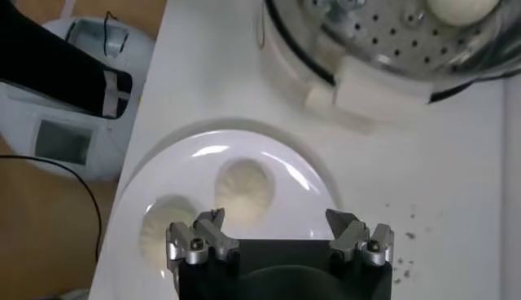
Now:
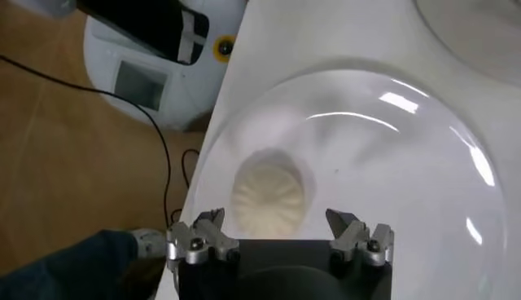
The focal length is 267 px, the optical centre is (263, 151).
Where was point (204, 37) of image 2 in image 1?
[128, 92]
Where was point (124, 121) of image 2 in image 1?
[48, 178]
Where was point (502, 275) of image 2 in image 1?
hidden
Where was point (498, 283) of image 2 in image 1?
hidden
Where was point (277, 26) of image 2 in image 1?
[170, 97]
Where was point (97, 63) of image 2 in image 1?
[13, 123]
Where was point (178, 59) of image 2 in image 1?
[103, 114]
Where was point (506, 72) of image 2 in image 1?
[334, 119]
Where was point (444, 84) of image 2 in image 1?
[296, 131]
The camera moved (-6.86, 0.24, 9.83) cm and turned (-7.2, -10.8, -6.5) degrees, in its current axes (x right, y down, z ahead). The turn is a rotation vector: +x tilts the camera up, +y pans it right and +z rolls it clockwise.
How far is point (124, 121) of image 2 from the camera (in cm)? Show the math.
Match in image 1: (48, 178)
Lens distortion: small
Corrected for the turn = (48, 178) rotated by (7.2, 10.8, 6.5) degrees = (121, 124)
Shift in x = 121 - 124 = -3 px, too small to triangulate
Depth by eye ≈ 113.2 cm
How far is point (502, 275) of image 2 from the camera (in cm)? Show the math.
Match in image 1: hidden, so can't triangulate
Depth by eye ≈ 28.7 cm
